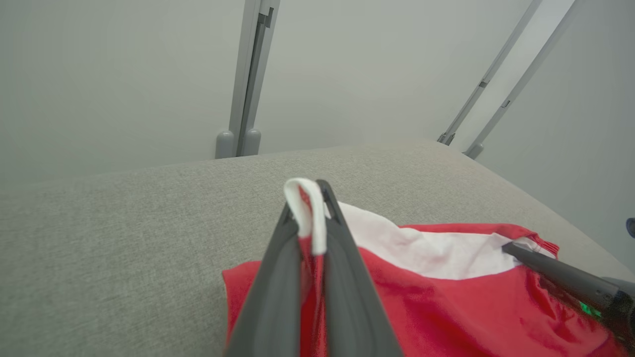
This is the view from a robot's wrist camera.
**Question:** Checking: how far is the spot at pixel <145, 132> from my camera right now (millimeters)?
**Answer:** 437mm.

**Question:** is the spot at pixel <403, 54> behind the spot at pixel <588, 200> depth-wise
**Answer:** No.

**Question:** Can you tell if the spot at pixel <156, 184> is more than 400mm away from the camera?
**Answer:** No.

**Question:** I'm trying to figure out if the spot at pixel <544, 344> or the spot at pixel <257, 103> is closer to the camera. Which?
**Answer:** The spot at pixel <544, 344>.

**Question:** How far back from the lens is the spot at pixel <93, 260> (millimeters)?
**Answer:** 153mm.

